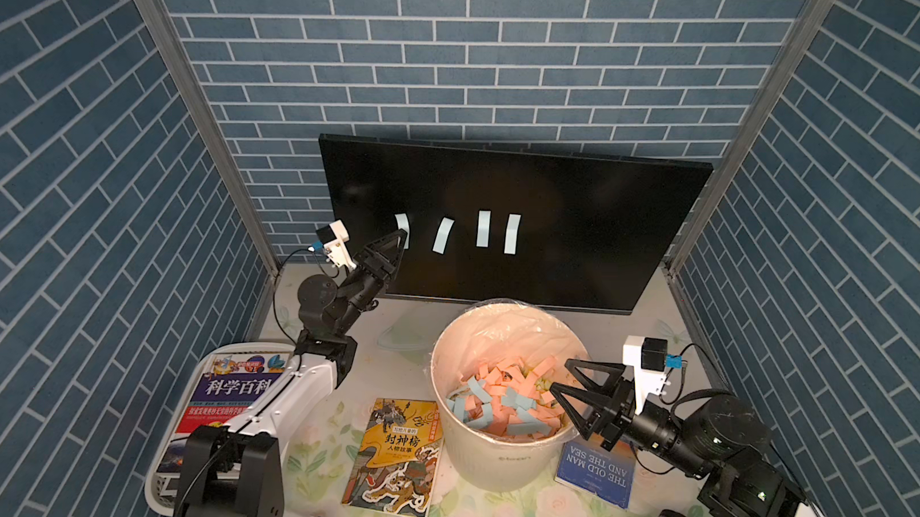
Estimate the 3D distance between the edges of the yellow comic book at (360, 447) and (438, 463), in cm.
16.9
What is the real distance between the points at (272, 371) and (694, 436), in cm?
75.8
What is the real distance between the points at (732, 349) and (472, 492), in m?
0.720
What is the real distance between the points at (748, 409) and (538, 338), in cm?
37.4
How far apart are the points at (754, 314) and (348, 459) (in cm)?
94.4
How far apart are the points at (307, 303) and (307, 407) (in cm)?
14.2
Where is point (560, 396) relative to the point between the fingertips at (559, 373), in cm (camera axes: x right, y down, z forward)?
-0.6, 2.5, -3.1
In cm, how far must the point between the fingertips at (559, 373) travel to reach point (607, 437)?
10.1
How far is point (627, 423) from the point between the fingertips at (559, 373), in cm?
11.1
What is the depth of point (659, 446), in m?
0.516
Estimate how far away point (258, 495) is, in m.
0.423
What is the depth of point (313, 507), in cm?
81.4
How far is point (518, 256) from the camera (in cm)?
75.5
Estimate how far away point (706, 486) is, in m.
0.504
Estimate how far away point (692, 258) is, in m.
1.200
